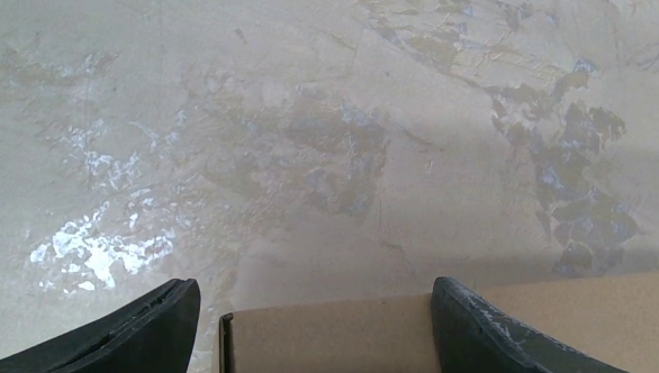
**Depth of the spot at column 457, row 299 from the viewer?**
roughly 121 millimetres

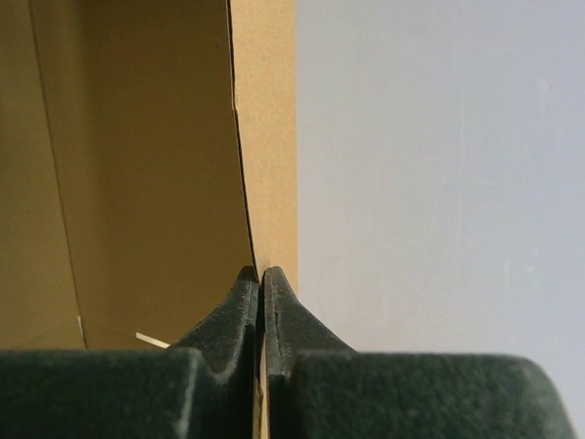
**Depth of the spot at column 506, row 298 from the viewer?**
roughly 452 millimetres

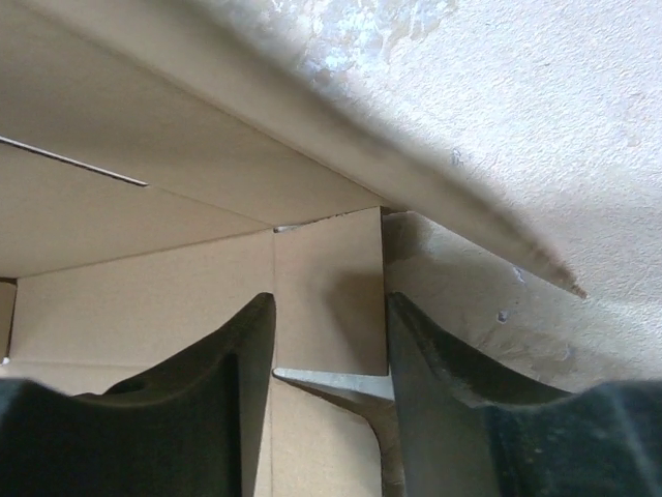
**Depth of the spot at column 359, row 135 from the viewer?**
roughly 166 millimetres

